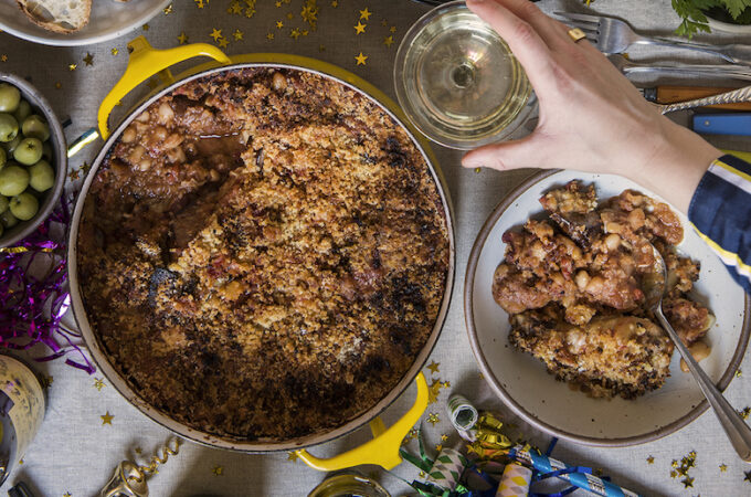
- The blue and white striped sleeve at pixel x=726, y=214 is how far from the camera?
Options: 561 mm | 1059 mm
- 561 mm
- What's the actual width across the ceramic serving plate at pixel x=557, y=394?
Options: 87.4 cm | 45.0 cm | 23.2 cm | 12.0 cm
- 23.2 cm
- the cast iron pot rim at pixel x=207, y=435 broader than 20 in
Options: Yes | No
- No
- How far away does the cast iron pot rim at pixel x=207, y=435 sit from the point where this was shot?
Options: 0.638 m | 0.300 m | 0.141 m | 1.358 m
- 0.638 m
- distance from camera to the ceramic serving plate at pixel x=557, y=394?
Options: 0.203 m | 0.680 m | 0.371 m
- 0.680 m
